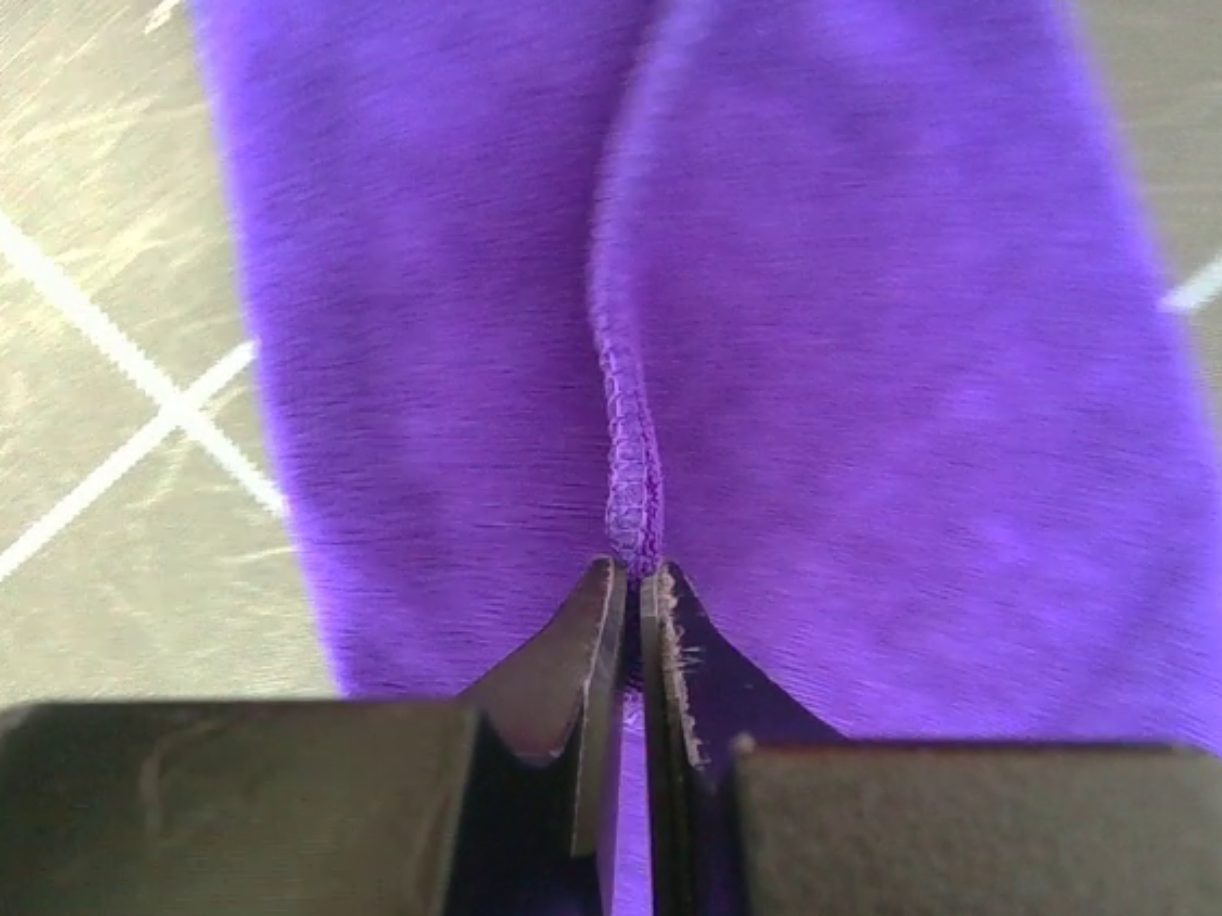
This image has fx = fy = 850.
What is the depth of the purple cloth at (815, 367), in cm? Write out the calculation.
True size ≈ 16.8 cm
Endpoints: (261, 367), (1190, 367)
Size in pixels = 1190 − 261 = 929 px
Depth = focal length × true size / size in pixels = 850 × 16.8 / 929 = 15.4 cm
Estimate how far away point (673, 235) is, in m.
0.144
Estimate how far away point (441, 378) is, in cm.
14.7
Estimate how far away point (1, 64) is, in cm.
13.2
